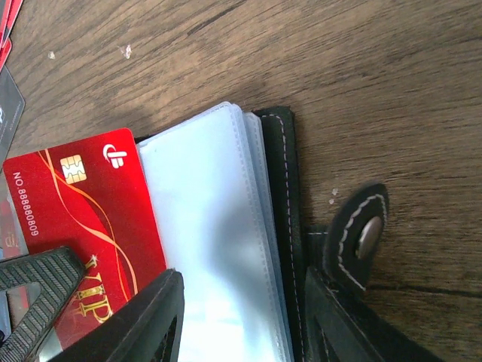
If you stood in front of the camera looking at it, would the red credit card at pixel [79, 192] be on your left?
no
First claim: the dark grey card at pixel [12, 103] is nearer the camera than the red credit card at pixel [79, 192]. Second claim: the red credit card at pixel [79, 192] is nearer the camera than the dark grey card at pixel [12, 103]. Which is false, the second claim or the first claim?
the first claim
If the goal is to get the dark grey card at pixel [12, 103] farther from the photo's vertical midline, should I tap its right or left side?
right
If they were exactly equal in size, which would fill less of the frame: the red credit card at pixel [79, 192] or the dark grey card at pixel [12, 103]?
the dark grey card
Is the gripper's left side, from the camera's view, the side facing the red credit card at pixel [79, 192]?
yes
